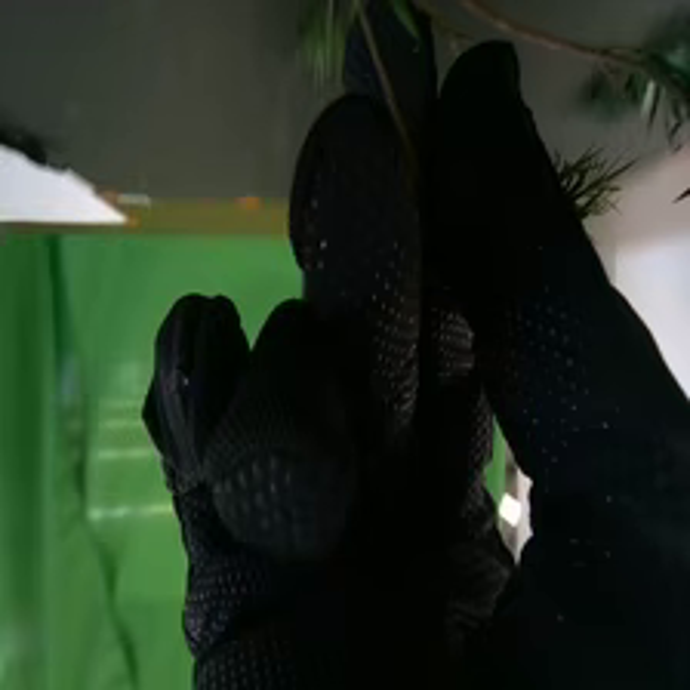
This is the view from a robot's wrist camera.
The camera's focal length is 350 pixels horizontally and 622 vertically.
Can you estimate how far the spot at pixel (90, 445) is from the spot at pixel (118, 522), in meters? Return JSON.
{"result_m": 0.177}
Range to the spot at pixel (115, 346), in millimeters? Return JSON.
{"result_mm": 1210}
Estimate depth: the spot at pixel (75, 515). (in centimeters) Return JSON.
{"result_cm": 117.8}
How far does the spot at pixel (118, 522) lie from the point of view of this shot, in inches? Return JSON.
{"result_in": 47.7}
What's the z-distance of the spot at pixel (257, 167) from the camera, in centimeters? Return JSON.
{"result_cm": 24.9}
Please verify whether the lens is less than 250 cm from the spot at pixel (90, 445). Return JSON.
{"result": true}
